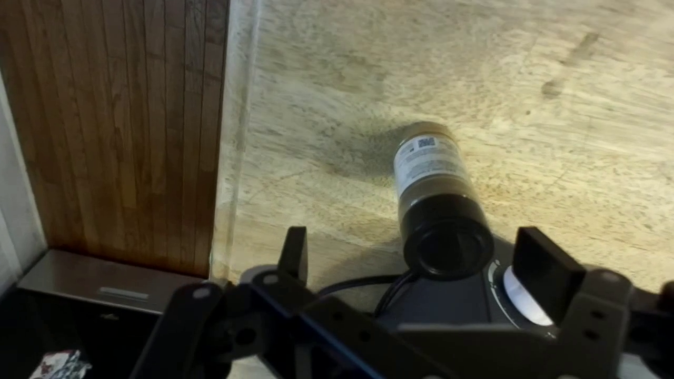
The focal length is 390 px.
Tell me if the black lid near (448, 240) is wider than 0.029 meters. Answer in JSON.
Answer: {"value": true}
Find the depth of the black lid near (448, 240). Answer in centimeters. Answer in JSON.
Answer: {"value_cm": 18.1}
